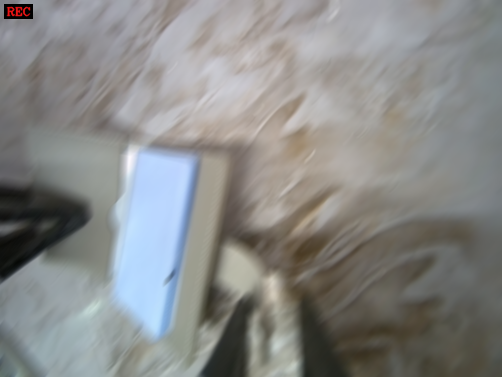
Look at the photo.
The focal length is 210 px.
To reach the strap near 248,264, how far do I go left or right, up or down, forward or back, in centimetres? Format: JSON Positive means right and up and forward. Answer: {"right_cm": -1.2, "up_cm": 0.8, "forward_cm": 1.6}
